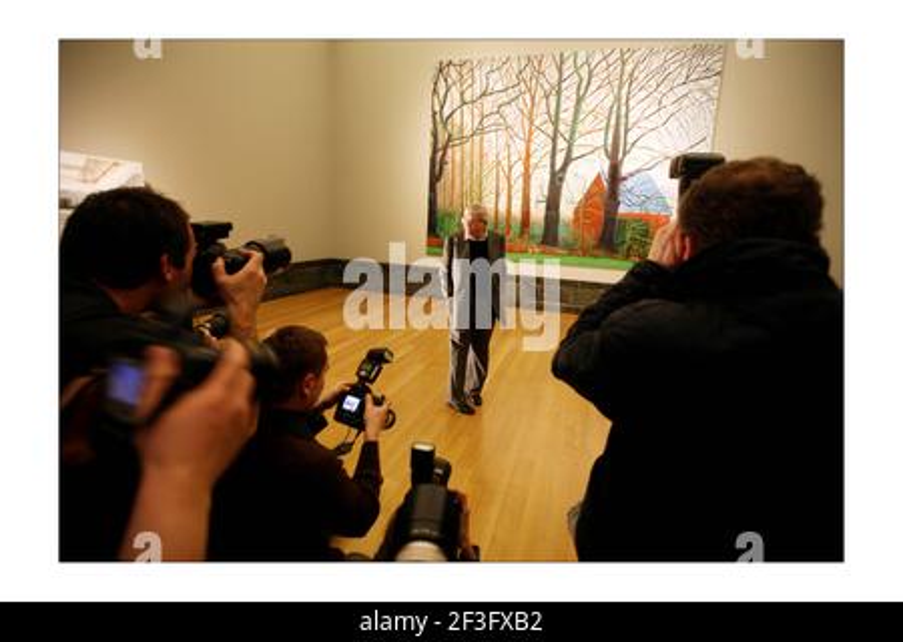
For the photographer in black jacket at (717,380), the width is 529 mm.
The estimated distance from the camera at (187,380) to the photographer in black jacket at (717,380) is 868 mm.
Between the camera at (187,380) and the photographer in black jacket at (717,380), the one that comes first in depth is the camera.
